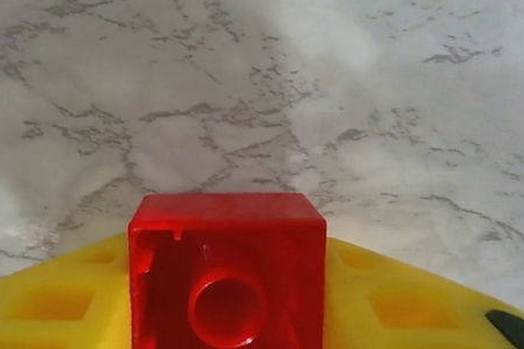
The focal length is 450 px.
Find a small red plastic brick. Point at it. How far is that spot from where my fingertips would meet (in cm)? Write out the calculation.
Where the fingertips would meet: pixel (227, 257), depth ~ 9.5 cm
Small red plastic brick: pixel (228, 267), depth ~ 7.1 cm
Ahead = object depth - fingertip depth = 7.1 - 9.5 = -2.4 cm
Right of the fingertips ~ 0.0 cm
Down from the fingertips ~ -0.6 cm
Total distance = sqrt(ahead**2 + right**2 + down**2) = sqrt((-2.4)**2 + 0.0**2 + (-0.6)**2) = 2.5 cm
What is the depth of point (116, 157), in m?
0.093
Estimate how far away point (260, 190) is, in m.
0.096
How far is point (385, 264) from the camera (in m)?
0.077
